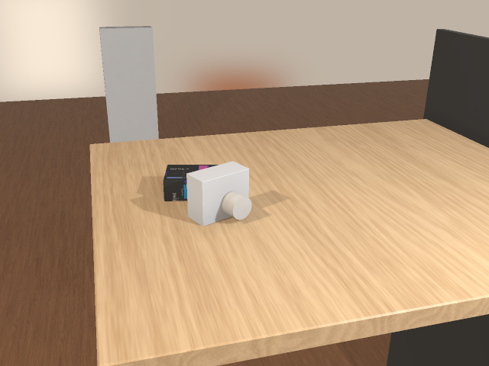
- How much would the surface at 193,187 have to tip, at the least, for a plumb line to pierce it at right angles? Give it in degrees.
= 90
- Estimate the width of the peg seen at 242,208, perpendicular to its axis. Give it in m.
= 0.037
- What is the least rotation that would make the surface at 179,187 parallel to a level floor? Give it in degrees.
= 90
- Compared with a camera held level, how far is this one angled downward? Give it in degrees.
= 23
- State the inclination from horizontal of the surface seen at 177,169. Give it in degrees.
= 0
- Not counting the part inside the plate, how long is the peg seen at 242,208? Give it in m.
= 0.030
